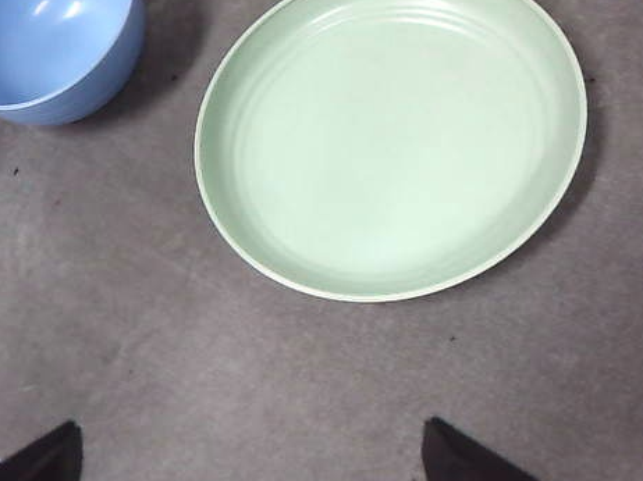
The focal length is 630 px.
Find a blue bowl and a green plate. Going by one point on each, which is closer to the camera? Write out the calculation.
Blue bowl: pixel (41, 35), depth: about 43.8 cm
Green plate: pixel (394, 121), depth: about 35.6 cm
Comparison: 35.6 < 43.8
Closer: green plate
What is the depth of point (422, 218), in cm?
33.3
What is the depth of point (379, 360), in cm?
31.8
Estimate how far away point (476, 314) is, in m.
0.312
